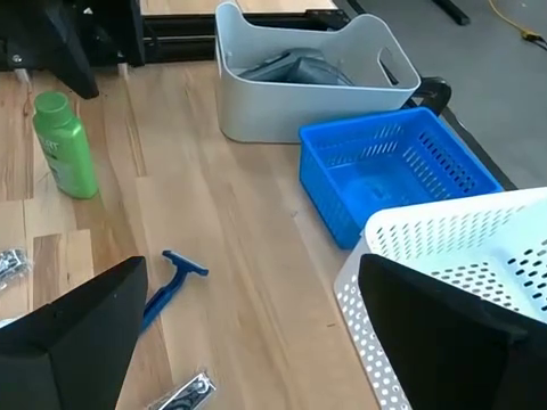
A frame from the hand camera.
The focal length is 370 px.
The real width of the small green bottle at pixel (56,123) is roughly 0.03 m.
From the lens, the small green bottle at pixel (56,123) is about 0.26 m away.
